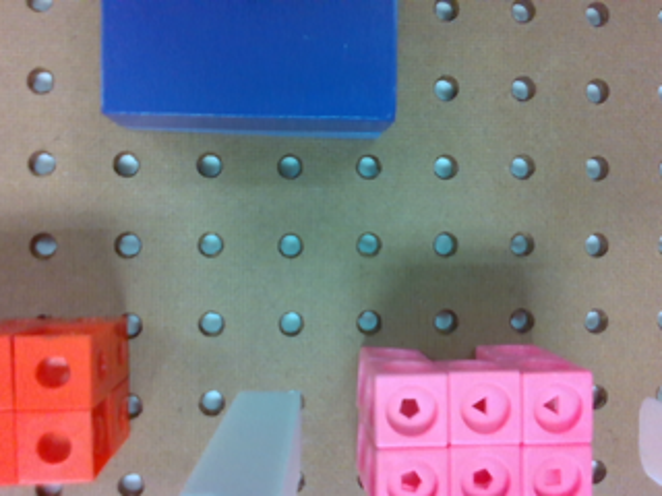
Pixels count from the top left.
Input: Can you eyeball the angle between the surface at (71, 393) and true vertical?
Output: 89 degrees.
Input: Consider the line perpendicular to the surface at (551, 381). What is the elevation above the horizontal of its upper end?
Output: 78 degrees.
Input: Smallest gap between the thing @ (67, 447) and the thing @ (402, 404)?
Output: 2.7 inches.
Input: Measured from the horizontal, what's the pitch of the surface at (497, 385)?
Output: 13 degrees.
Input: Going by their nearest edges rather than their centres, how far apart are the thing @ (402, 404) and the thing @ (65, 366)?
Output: 2.8 inches.
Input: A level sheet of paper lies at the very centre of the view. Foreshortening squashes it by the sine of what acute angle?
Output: 85 degrees.
